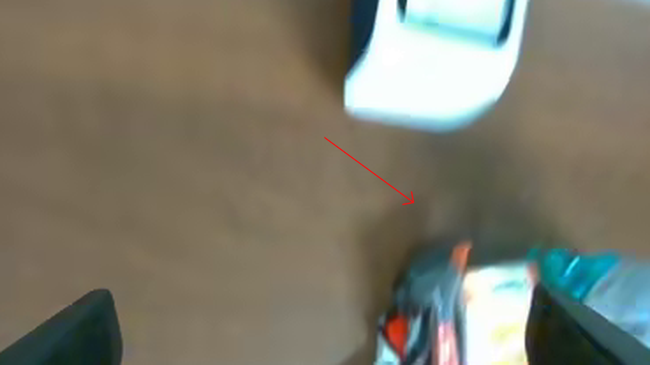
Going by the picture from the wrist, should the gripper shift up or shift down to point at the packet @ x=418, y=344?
down
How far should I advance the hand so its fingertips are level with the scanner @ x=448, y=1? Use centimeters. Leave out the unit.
24.1
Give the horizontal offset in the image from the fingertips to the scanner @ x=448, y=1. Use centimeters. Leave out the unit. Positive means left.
-6.6
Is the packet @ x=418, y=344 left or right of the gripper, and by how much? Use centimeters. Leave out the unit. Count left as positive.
-4.8
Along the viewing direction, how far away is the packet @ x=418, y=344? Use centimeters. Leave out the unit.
30.3
